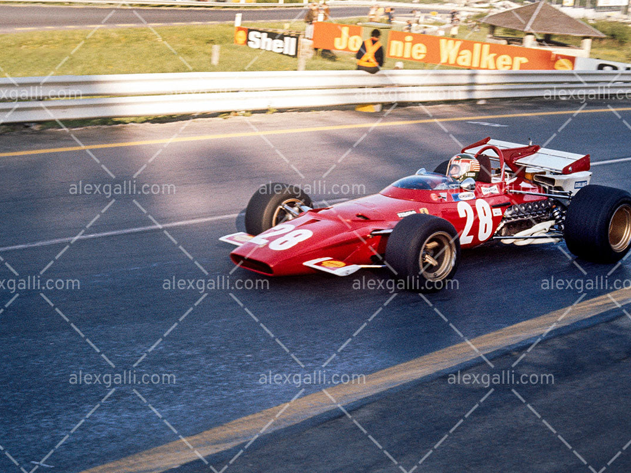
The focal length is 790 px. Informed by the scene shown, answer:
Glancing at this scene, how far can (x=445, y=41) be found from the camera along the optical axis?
24.5 metres

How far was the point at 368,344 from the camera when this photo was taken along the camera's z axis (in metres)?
5.42

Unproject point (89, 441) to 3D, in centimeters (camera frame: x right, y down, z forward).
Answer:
(-114, 104, 397)

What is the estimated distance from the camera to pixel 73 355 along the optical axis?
500 cm

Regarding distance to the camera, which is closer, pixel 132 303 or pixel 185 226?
pixel 132 303

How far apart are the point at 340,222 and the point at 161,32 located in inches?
827

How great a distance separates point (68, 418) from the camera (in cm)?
419

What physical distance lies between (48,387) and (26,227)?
11.9 ft

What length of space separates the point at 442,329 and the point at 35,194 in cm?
528

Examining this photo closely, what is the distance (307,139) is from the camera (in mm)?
12648

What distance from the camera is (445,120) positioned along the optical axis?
604 inches

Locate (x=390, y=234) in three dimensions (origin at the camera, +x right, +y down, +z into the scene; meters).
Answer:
(0.61, -0.02, 6.39)

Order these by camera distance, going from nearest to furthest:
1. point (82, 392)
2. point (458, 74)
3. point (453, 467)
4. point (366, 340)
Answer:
point (453, 467) < point (82, 392) < point (366, 340) < point (458, 74)

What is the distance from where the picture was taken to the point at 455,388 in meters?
4.68

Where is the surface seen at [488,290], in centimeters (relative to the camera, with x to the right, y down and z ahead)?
(146, 46, 667)

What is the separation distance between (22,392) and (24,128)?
821 cm

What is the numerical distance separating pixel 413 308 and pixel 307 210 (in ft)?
5.10

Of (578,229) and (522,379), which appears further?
(578,229)

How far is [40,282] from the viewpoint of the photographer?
6.32m

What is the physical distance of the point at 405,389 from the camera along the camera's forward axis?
4.66 m

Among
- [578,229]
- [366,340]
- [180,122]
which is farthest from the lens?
[180,122]

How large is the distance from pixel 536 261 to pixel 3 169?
21.1ft

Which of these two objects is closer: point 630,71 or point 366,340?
point 366,340
